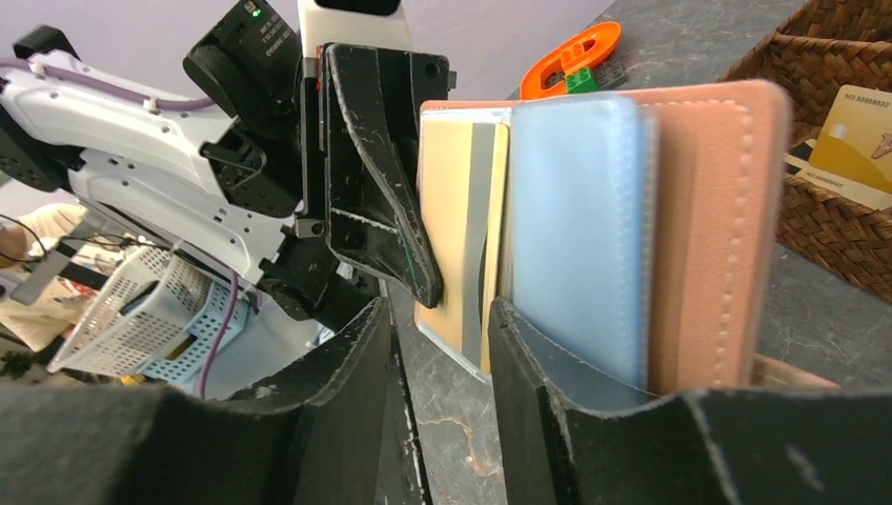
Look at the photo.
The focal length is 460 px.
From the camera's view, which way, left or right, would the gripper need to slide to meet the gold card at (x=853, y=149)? right
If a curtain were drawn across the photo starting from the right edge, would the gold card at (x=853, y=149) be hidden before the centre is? yes
